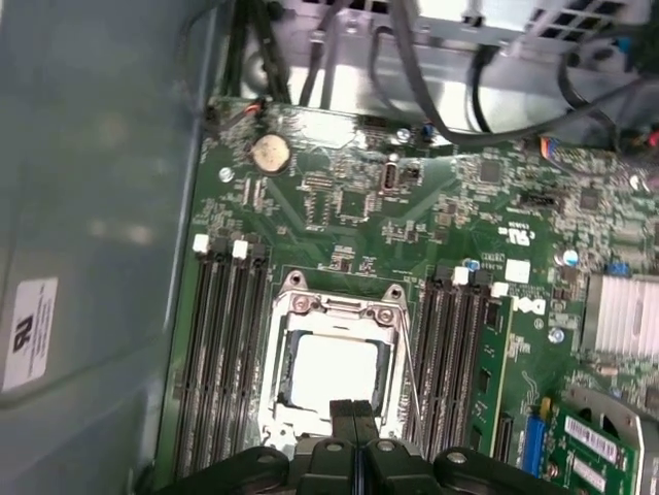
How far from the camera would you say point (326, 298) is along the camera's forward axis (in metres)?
0.22

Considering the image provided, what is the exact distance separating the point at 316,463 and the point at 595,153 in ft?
0.76

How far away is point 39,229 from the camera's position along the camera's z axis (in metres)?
0.11

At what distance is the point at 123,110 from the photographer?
149 millimetres

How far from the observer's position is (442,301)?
0.22 metres

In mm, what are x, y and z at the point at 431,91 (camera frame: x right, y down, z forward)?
(62, -96, 243)

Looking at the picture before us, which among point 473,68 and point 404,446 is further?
point 473,68

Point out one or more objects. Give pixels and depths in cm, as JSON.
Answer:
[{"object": "cpu", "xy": [333, 372], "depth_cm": 21.6}]

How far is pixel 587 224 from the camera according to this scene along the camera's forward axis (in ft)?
0.75

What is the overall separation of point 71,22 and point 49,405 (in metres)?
0.12

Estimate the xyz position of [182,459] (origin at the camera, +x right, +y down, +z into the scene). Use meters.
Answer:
(-0.079, 0.113, 0.221)

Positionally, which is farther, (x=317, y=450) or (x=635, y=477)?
(x=635, y=477)

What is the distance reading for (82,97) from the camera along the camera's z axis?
125 millimetres

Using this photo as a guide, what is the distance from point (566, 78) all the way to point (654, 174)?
0.08m

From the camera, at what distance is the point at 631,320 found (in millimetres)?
218

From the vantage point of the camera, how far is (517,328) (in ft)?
0.74

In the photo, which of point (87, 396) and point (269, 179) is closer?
point (87, 396)

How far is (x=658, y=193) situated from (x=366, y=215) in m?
0.17
